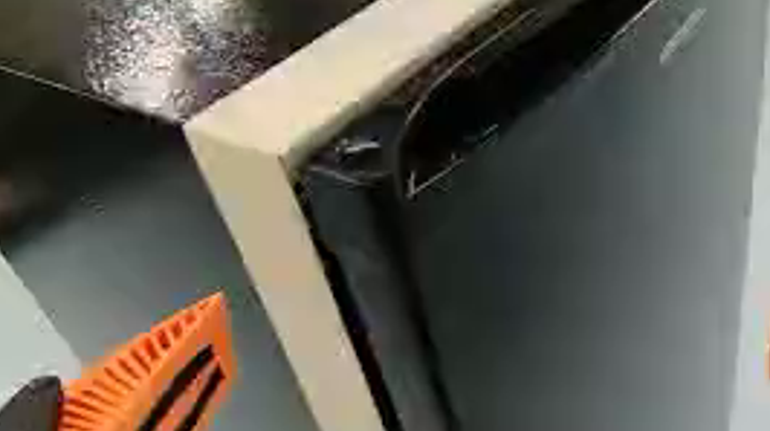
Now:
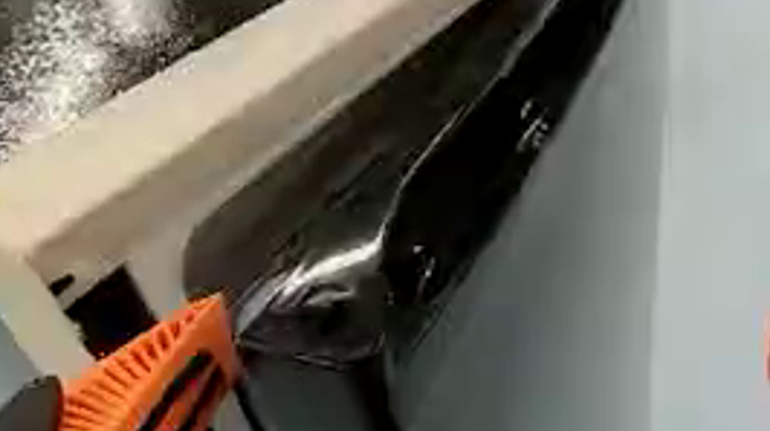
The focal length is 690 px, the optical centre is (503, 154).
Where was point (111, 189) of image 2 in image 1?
[331, 106]
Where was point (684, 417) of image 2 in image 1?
[764, 398]
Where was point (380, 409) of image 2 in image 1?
moved
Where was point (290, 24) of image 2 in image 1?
out of view
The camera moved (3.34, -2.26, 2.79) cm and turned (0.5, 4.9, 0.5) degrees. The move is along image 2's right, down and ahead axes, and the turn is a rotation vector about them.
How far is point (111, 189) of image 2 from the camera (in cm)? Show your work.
In image 1: (331, 106)
Lens distortion: small
Without the rotation = (331, 106) rotated by (-0.5, -4.9, -0.5) degrees = (267, 113)
Disparity in x = 267 - 111 = 156 px
Pixels from centre = 267 - 503 = -236 px
Depth = (focal length · move right - pixels from centre · move ahead) / disparity = (690 · 3.34 - (-236) · 2.79) / 156 = (2304.6 - (-658.44)) / 156 = 2963.04 / 156 = 19.0 cm
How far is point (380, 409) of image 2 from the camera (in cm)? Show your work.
In image 1: it moved, so can't triangulate
Depth by eye ≈ 17.8 cm
